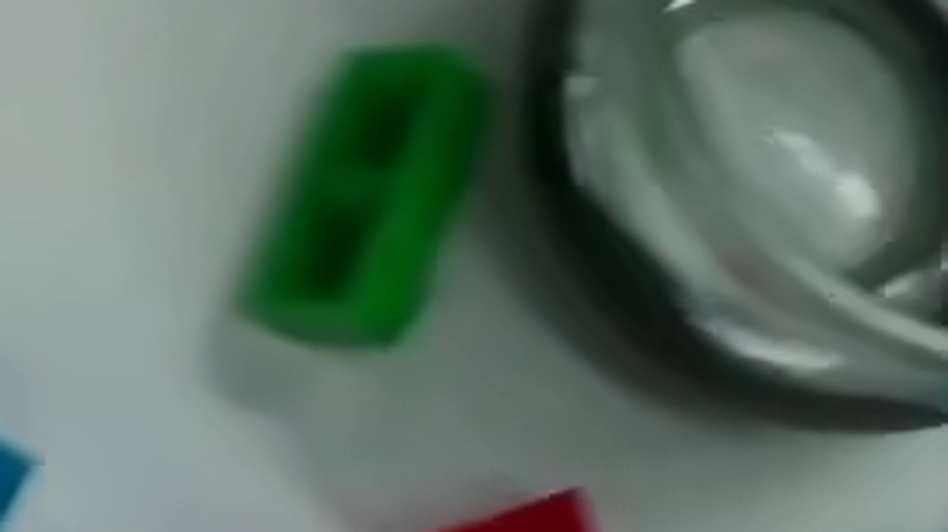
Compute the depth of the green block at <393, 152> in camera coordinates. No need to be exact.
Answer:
227 millimetres.
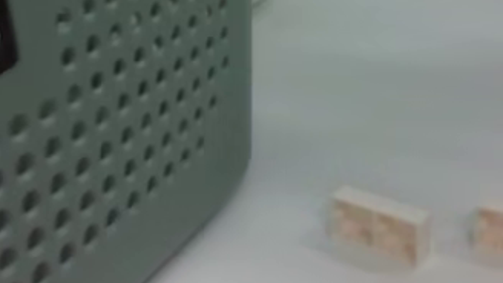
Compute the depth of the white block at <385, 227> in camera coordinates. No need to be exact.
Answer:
300 millimetres.
